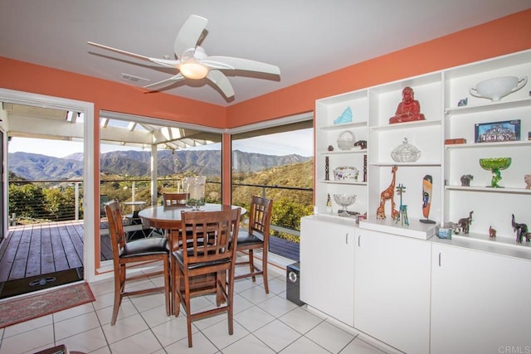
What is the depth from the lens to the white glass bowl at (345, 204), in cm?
261.9
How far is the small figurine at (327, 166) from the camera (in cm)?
284.0
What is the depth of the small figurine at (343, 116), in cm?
264.4
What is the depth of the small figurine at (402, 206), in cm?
209.0
